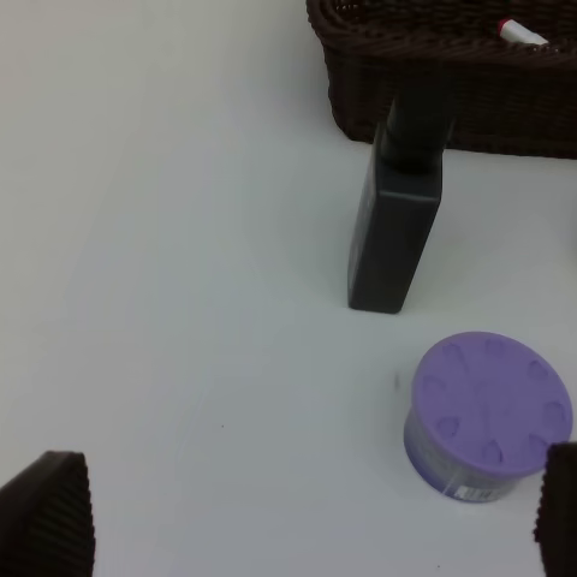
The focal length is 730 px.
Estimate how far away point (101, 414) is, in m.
0.389
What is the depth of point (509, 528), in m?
0.370
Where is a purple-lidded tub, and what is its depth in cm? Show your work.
Pixel: (489, 402)
Edges: (421, 473), (538, 356)
Size in pixels = sqrt((538 - 421)^2 + (473 - 356)^2) = 165 px
True size: about 8.4 cm
Distance = focal length * true size / size in pixels = 730 * 8.4 / 165 = 37.2 cm
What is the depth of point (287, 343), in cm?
42.5
